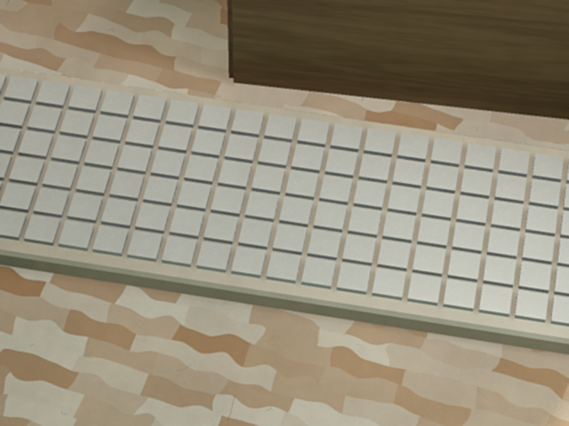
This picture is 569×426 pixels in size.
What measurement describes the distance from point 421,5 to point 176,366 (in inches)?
9.41

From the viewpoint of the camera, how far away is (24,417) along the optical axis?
0.907 meters

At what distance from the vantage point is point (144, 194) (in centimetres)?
97.2

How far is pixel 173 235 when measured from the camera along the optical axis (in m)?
0.959

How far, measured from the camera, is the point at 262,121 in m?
1.007

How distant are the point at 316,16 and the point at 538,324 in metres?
0.213

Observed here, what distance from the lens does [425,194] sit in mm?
974

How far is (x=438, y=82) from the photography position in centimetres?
101.9

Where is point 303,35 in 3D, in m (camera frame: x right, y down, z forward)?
(0.011, -0.101, 1.002)

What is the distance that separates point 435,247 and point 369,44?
127mm

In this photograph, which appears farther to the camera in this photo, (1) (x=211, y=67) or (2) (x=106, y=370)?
(1) (x=211, y=67)

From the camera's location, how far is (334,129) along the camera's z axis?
100.2 cm

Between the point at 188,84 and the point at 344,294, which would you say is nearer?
the point at 344,294

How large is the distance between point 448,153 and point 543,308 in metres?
0.113

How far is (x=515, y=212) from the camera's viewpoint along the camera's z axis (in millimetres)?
968

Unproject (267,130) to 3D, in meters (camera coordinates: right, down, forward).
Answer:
(-0.010, -0.047, 1.001)

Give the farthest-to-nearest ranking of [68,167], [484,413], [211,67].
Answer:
[211,67] > [68,167] > [484,413]
